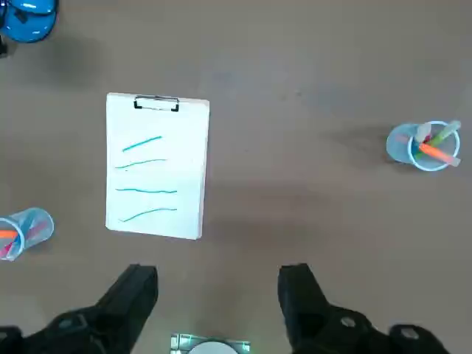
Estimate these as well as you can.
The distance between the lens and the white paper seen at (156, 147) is 62.0 centimetres.
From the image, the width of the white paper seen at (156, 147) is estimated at 21.8 centimetres.
